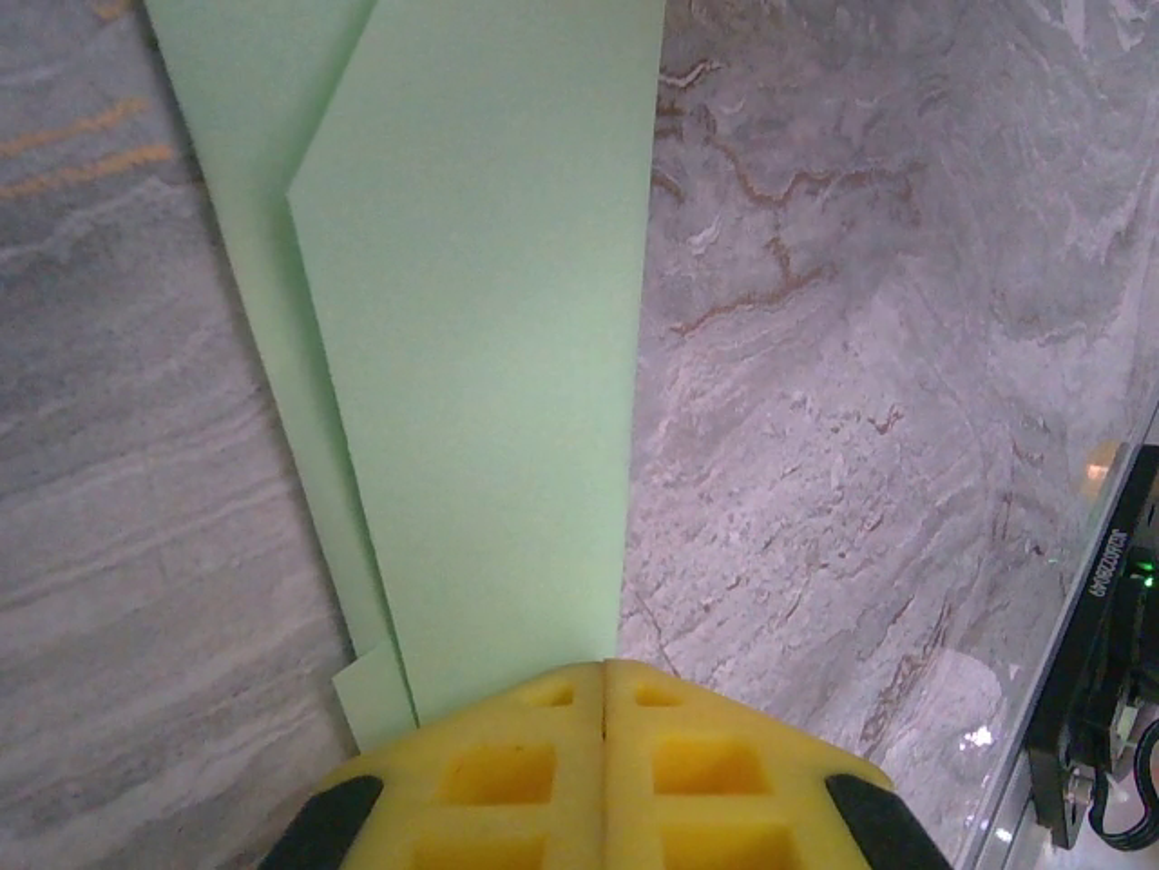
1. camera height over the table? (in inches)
2.7 inches
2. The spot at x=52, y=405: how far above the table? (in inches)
0.0 inches
